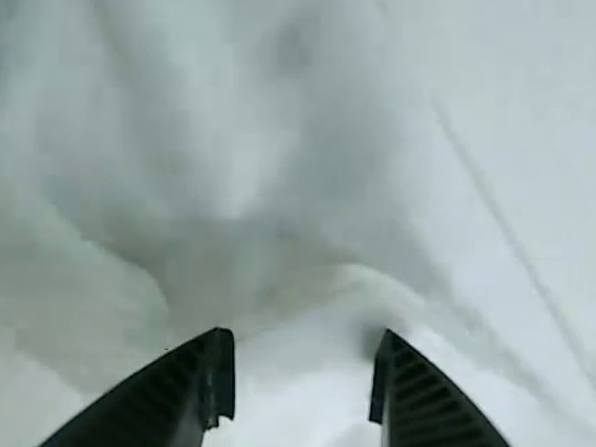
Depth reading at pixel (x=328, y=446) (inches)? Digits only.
6.7
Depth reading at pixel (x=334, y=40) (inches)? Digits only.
5.7
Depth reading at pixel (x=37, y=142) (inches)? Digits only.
5.6
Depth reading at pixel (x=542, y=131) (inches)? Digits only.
6.1
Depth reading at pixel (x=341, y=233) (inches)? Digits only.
6.2
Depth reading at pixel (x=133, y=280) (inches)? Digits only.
6.1
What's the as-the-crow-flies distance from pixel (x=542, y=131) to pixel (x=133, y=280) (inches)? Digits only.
4.2
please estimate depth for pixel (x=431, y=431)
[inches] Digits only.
3.9
